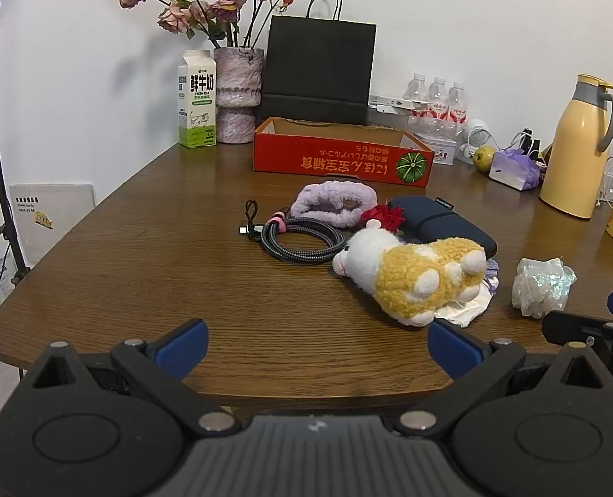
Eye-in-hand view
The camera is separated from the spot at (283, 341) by two hundred forty-seven millimetres.
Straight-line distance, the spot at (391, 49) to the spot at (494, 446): nine hundred fifty-four millimetres.
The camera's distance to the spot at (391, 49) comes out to seven hundred eighty-eight millimetres.
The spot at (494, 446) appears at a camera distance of forty-seven millimetres.
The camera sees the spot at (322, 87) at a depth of seven hundred forty-one millimetres.
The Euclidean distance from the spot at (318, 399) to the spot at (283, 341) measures fifty-six millimetres.
